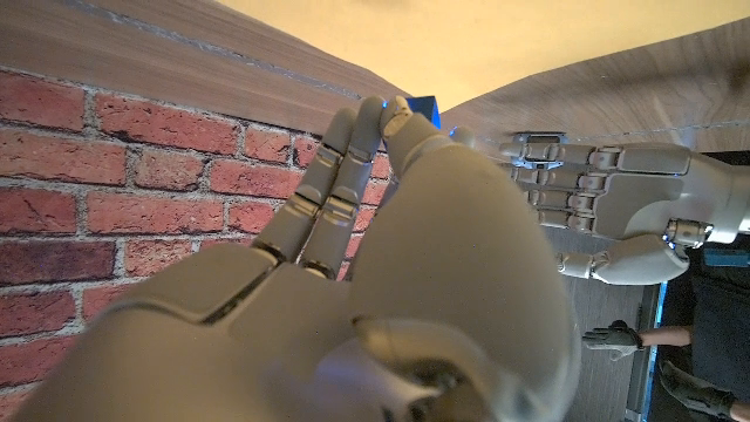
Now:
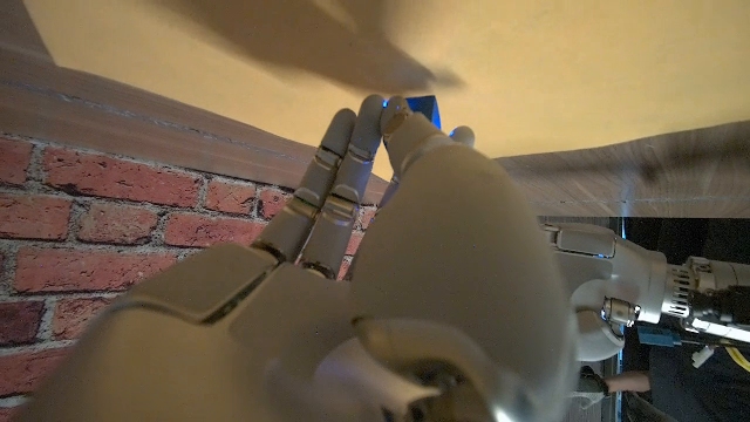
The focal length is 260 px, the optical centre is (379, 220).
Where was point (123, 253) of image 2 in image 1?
[176, 199]
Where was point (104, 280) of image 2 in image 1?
[162, 224]
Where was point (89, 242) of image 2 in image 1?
[145, 187]
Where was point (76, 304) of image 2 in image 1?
[142, 245]
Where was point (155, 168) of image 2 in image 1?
[195, 114]
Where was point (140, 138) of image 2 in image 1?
[182, 75]
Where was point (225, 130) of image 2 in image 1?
[269, 52]
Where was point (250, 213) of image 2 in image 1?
[286, 162]
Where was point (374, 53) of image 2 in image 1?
out of view
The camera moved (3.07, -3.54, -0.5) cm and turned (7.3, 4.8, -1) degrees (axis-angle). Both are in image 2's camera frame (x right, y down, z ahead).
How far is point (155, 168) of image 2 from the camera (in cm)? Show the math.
Match in image 1: (195, 114)
Lens distortion: small, but non-square pixels can throw off triangulation
Estimated depth: about 46.0 cm
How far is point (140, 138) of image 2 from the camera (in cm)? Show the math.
Match in image 1: (182, 75)
Lens distortion: small, but non-square pixels can throw off triangulation
Estimated depth: about 32.5 cm
